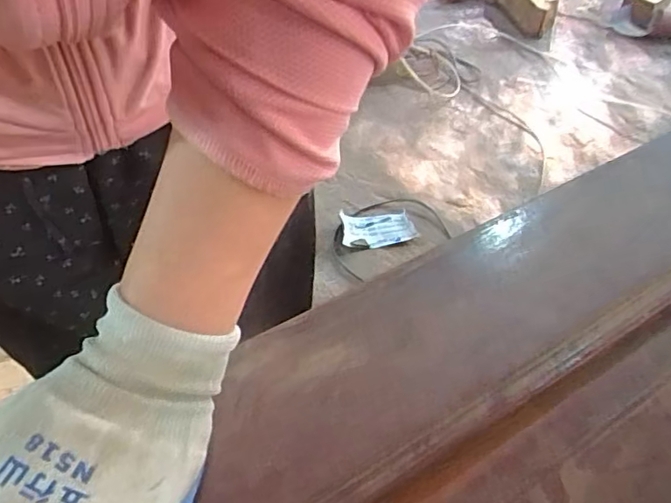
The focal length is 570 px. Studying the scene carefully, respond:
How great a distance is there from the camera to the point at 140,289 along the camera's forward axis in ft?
0.81

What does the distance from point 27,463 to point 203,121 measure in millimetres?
149

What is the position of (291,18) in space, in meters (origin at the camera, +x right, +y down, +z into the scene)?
(-0.015, -0.079, 0.192)

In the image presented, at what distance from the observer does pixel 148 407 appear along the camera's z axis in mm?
245

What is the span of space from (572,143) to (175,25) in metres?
1.77

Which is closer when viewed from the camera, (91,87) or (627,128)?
(91,87)

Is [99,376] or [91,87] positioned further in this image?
[91,87]

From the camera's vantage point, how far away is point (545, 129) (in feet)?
6.12

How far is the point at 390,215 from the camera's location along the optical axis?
1.50 meters

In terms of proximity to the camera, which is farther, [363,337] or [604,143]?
[604,143]

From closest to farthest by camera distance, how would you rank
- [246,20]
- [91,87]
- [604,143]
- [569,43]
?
[246,20] < [91,87] < [604,143] < [569,43]

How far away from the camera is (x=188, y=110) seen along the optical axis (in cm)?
21.8

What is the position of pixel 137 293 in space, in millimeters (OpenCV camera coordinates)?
(-87, 19, 248)

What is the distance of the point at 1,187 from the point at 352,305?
0.908 feet

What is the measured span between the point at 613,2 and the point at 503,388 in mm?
2692

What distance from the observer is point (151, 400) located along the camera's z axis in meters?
0.25

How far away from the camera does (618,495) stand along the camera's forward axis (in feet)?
0.91

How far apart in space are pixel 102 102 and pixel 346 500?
0.865ft

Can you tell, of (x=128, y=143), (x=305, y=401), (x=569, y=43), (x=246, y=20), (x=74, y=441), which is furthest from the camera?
(x=569, y=43)

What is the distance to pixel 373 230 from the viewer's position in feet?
4.75

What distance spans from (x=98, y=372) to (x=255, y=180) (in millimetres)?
111

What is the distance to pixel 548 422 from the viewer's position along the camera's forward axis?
310 mm

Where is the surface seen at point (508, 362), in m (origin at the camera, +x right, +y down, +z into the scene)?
(0.095, 0.061, 0.317)
